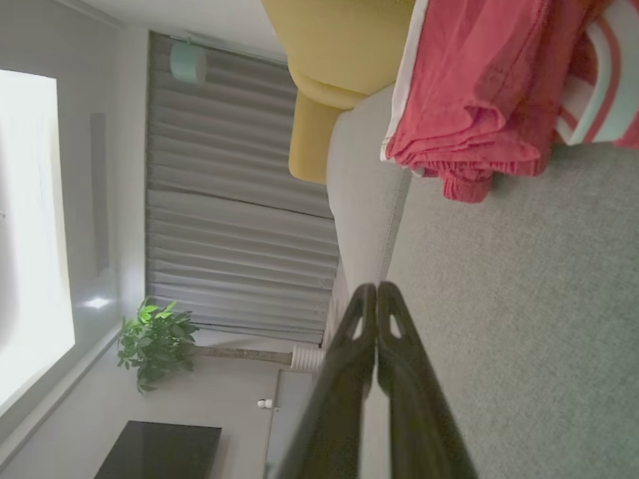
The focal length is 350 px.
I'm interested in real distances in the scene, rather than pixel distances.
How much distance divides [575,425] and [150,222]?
4239 millimetres

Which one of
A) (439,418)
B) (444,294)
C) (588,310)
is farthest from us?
(444,294)

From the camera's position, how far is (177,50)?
3.386 metres

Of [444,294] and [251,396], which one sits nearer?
[444,294]

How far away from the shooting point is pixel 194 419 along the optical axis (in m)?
3.095

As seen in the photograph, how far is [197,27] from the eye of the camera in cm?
279.5

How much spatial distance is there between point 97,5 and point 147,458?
3.340 meters

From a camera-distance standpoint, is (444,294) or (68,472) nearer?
(444,294)

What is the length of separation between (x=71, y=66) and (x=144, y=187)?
113.1cm

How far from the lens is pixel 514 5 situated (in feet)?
0.454

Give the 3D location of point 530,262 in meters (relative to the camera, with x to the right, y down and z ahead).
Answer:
(0.108, 0.011, 0.166)

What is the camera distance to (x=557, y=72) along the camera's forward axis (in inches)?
5.12

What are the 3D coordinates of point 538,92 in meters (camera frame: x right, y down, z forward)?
(0.088, -0.060, 0.133)

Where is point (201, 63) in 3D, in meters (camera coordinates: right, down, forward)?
(-1.035, -1.571, 3.427)

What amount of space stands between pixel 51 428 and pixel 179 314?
1310 millimetres

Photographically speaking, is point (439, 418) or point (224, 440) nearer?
point (439, 418)

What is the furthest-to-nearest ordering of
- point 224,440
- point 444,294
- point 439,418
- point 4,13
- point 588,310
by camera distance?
point 224,440 → point 4,13 → point 444,294 → point 588,310 → point 439,418

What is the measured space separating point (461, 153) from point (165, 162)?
401.1cm

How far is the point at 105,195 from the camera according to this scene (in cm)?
363.5

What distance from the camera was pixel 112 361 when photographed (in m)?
3.641

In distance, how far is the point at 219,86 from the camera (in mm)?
3663

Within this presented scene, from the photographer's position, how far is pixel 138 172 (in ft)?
12.097

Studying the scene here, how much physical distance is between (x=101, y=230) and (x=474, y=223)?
13.259 feet
